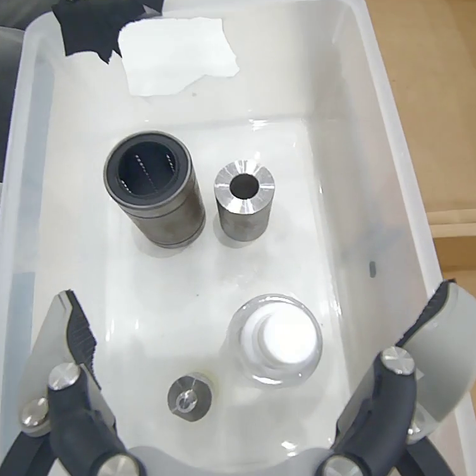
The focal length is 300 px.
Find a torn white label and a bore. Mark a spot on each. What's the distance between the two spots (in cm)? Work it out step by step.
Torn white label: pixel (176, 54), depth: about 19.6 cm
Bore: pixel (243, 193), depth: about 19.9 cm
Offset in the image plane: about 10.3 cm
Depth offset = 19.9 - 19.6 = 0.3 cm
Distance = sqrt(offset in the image plane^2 + depth offset^2) = sqrt(10.3^2 + 0.3^2) = 10.3 cm
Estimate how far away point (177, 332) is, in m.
0.220
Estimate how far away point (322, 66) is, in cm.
20.9
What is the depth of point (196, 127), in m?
0.258
